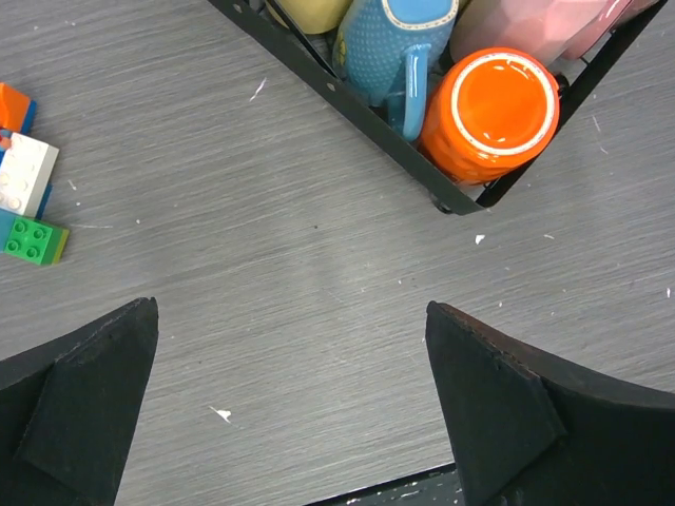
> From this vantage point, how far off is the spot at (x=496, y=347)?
Around 104 millimetres.
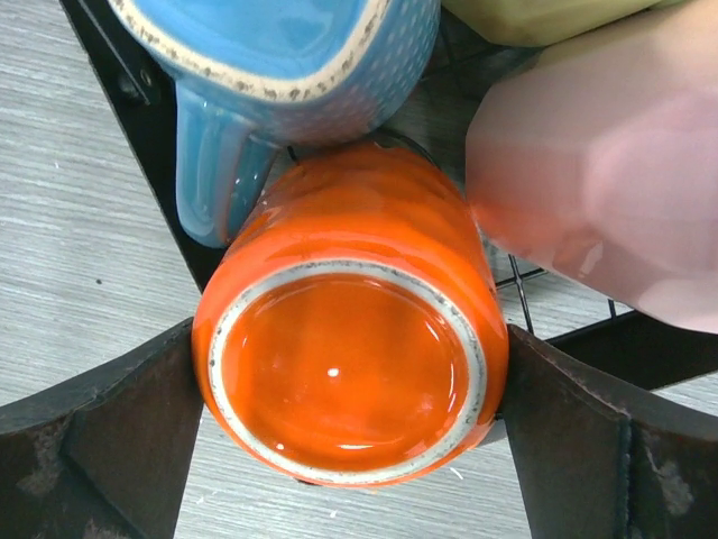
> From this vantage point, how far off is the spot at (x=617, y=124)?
Around 94 millimetres.
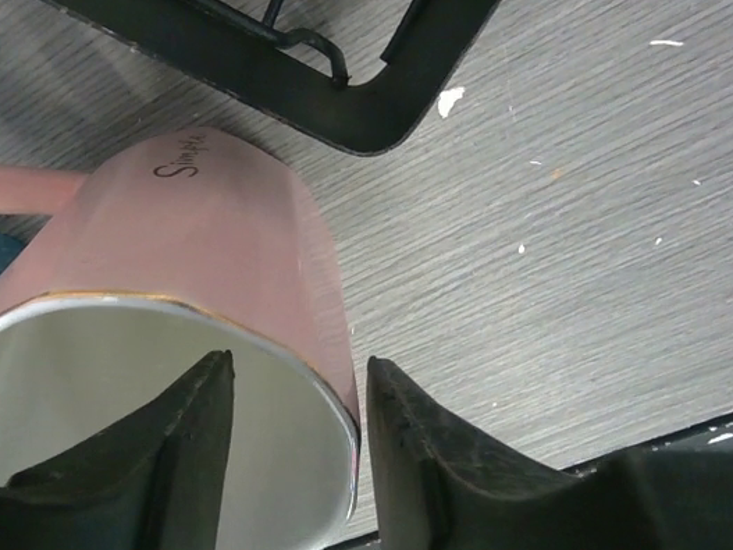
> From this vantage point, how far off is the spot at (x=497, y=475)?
Around 75 millimetres.
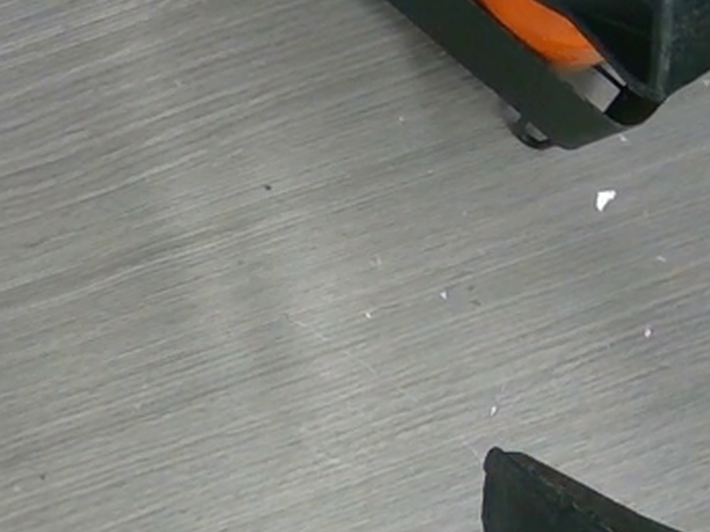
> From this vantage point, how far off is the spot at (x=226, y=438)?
Around 382 millimetres.
